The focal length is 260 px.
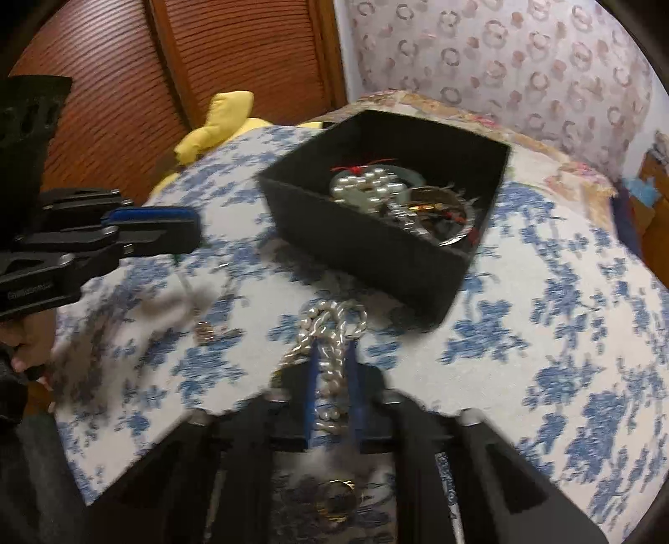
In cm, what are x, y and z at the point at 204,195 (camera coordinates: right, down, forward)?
(-14.5, -9.9, 25.5)

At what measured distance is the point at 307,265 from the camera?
0.170 meters

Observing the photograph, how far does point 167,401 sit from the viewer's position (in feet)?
0.415

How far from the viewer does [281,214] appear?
0.505 feet

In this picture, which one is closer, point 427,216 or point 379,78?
point 427,216

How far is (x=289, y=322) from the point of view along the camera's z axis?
148mm

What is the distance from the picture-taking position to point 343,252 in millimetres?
141

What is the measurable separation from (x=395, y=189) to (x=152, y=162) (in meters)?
0.845

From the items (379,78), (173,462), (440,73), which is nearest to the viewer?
(173,462)

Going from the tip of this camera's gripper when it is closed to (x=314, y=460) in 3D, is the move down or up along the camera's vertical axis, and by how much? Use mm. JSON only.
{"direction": "down", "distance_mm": 49}

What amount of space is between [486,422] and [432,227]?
0.398ft

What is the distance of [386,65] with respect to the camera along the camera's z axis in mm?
1462

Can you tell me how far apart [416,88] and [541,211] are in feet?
6.600

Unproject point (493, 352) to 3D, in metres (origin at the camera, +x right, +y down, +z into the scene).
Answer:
(0.087, 0.038, 0.117)

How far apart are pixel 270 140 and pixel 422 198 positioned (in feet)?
0.825

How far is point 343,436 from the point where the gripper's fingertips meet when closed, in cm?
4.3

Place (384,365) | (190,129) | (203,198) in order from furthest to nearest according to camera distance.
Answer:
(190,129), (203,198), (384,365)

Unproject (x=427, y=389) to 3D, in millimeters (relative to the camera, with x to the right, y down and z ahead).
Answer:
(47, 53, 114)

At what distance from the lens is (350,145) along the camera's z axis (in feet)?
0.633

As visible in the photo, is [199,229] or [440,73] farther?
[440,73]

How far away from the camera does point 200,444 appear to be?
2.18 inches

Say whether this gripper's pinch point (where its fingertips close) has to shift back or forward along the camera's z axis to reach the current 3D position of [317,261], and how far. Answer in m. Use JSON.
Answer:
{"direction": "forward", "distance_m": 0.042}

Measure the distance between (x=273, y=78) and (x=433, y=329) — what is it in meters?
1.105

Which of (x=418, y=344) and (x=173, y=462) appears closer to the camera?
(x=173, y=462)

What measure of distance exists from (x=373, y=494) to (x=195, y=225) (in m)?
0.154

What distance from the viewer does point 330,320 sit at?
0.473 feet

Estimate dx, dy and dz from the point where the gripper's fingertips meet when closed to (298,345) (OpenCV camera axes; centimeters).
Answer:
(-2.0, -0.2, 0.9)
